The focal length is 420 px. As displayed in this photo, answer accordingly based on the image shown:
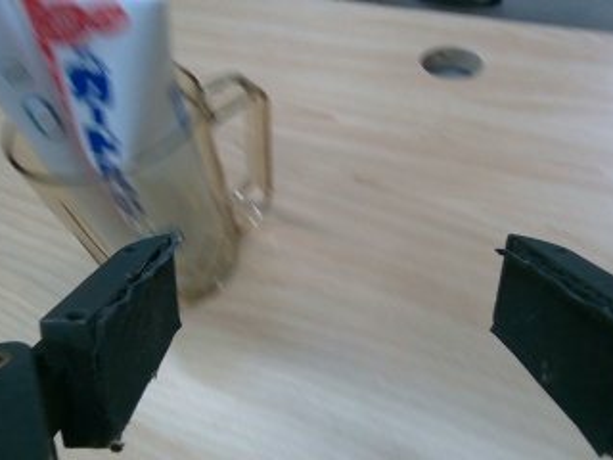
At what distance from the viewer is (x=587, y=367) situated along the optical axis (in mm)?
71

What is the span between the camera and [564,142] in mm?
277

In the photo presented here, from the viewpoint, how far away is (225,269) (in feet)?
0.76

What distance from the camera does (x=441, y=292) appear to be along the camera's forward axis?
8.48 inches

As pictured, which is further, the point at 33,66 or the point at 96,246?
the point at 96,246

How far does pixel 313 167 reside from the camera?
28.0 cm

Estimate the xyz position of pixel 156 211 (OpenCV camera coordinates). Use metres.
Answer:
(-0.064, -0.008, 0.176)

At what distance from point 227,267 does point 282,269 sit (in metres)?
0.03

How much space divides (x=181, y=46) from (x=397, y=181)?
26.3 centimetres

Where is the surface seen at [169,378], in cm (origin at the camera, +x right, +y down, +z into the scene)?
(-6.5, 7.1, 19.7)

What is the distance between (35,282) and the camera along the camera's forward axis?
23.8 cm

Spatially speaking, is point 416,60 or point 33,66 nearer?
point 33,66

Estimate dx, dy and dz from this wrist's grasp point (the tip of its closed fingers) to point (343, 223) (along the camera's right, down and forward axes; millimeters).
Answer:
(15, -10, 136)

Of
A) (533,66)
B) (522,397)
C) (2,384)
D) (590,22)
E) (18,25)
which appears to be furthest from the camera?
(590,22)

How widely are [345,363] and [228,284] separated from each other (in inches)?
3.00

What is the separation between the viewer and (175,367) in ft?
0.66

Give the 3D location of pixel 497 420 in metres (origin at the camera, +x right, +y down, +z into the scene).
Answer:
(0.081, 0.081, 0.176)

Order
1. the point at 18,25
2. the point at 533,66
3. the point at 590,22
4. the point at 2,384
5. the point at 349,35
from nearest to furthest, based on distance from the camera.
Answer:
1. the point at 2,384
2. the point at 18,25
3. the point at 533,66
4. the point at 349,35
5. the point at 590,22

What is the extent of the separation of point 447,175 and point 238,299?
0.499ft

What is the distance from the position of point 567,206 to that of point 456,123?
0.09 meters

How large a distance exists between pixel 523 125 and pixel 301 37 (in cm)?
21.4

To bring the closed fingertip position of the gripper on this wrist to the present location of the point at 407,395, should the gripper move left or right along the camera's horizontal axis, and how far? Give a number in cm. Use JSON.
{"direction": "right", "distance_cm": 3.8}

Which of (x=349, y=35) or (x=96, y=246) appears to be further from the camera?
(x=349, y=35)

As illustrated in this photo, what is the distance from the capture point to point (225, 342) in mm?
207

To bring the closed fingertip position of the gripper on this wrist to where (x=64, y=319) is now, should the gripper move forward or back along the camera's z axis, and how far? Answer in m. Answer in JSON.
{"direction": "back", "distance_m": 0.051}

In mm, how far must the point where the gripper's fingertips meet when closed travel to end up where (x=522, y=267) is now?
46

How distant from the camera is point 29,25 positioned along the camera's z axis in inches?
5.19
